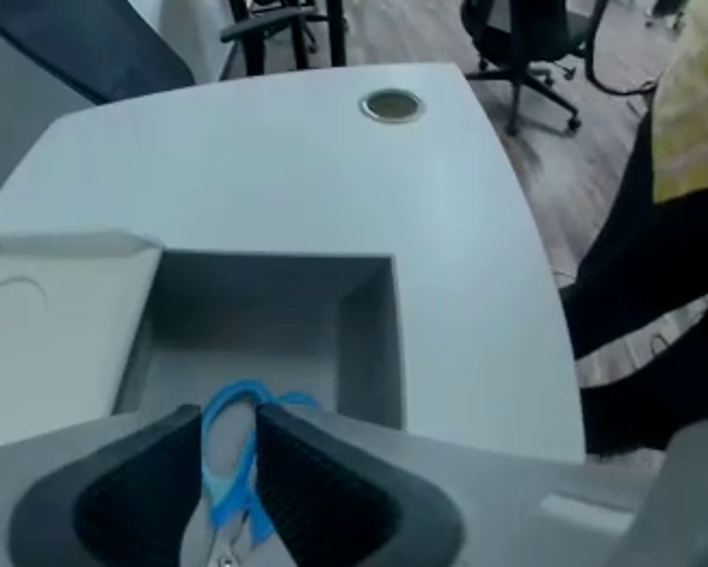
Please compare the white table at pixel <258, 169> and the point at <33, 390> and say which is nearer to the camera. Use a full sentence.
Comparing how far the white table at pixel <258, 169> and the point at <33, 390> are from the camera, the nearer is the point at <33, 390>.

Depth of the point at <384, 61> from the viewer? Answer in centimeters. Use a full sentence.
The distance between the lens and the point at <384, 61> is 166.9 cm.

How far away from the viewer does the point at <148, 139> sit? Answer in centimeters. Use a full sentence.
Measured from the camera, the point at <148, 139> is 29.5 cm away.

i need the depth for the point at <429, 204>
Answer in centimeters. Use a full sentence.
The depth of the point at <429, 204> is 25.4 cm.

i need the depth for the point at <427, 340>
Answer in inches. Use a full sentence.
In camera coordinates, the point at <427, 340> has a depth of 8.1 in.

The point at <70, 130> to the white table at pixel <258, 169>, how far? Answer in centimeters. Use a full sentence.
As the crow flies, the point at <70, 130> to the white table at pixel <258, 169> is 34.0 cm.

